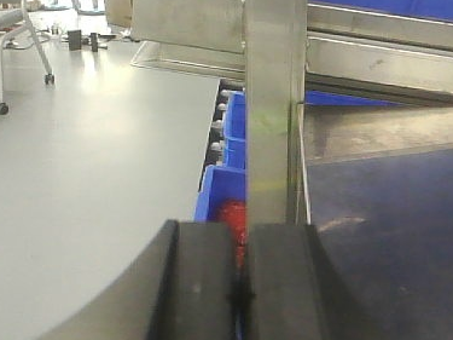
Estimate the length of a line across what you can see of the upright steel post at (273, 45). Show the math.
True size ≈ 6.2 cm
Endpoints: (245, 45), (305, 45)
Apparent size = 305 - 245 = 60 px
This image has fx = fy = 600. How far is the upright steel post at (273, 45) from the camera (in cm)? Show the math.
Depth = focal length * true size / apparent size = 600 * 6.2 / 60 = 62.0 cm
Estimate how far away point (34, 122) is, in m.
2.549
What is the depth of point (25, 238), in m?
1.710
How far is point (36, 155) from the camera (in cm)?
224.3
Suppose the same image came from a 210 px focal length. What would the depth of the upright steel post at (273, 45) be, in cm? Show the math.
Depth = focal length * true size / apparent size = 210 * 6.2 / 60 = 21.7 cm
